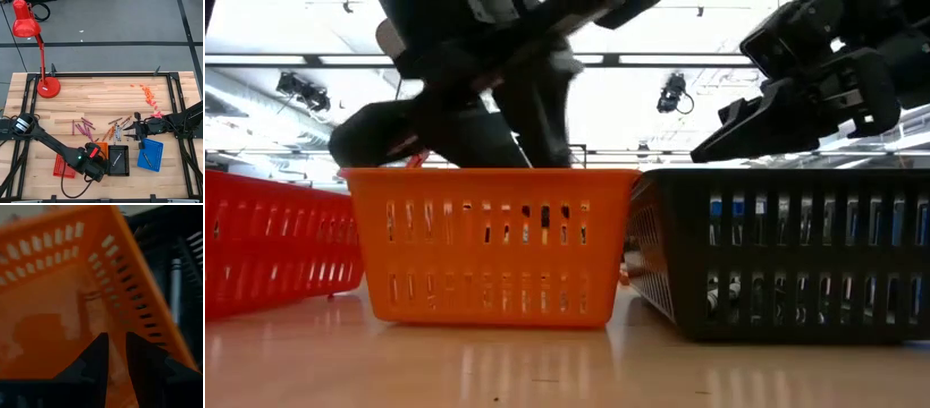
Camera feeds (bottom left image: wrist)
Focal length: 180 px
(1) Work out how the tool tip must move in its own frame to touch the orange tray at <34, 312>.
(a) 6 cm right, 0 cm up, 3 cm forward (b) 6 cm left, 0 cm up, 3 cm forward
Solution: (b) 6 cm left, 0 cm up, 3 cm forward
